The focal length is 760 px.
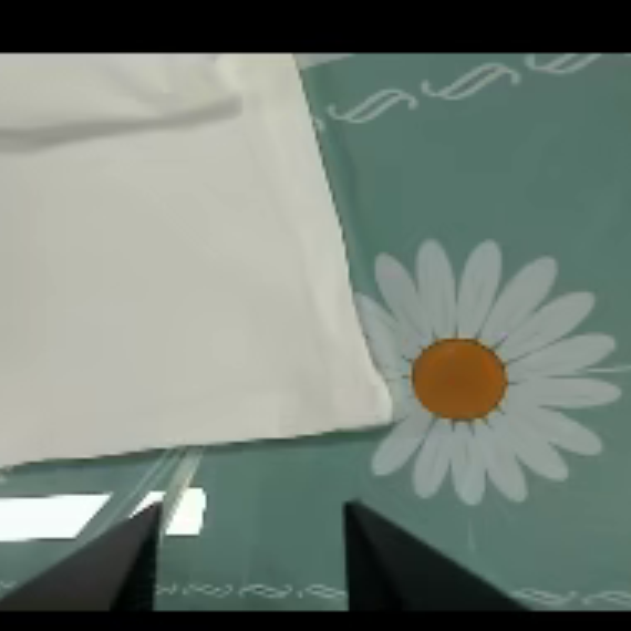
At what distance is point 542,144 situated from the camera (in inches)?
11.32

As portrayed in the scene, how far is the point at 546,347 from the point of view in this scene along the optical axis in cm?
31.5

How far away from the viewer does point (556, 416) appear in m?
0.326

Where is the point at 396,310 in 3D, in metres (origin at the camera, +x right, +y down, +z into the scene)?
(0.034, -0.002, 0.325)

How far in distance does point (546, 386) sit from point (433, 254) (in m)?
0.073

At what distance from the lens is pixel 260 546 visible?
0.398 meters

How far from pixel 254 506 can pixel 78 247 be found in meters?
0.158

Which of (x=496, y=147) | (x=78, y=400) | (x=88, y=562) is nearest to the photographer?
(x=88, y=562)

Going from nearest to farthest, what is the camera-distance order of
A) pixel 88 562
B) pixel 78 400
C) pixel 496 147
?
1. pixel 88 562
2. pixel 496 147
3. pixel 78 400

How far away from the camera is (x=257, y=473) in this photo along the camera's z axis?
381 mm

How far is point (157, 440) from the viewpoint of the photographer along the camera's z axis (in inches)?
14.92

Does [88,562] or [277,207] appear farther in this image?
[277,207]

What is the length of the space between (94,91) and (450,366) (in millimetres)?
191

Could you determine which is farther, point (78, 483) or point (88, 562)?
point (78, 483)

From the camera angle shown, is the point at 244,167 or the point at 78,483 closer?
the point at 244,167

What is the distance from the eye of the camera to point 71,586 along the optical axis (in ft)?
0.439

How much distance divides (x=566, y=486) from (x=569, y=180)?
0.435 ft

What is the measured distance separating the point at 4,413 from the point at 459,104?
0.915ft

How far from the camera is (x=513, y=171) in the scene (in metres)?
0.294

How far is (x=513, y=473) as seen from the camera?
1.123 ft

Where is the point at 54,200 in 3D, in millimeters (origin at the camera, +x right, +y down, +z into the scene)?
(-121, -53, 350)

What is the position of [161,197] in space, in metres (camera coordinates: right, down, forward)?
(-0.068, -0.052, 0.335)

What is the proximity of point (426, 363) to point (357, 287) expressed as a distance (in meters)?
0.045
